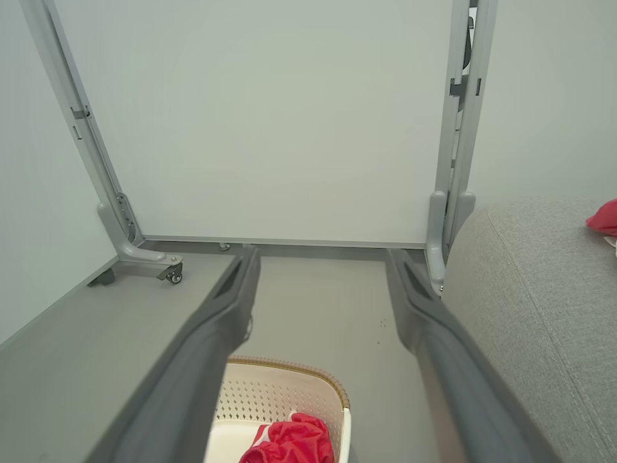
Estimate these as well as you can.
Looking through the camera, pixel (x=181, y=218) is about 39.8 inches away.
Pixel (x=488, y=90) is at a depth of 26.5 inches.
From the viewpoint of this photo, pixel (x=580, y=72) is 24.3 inches away.
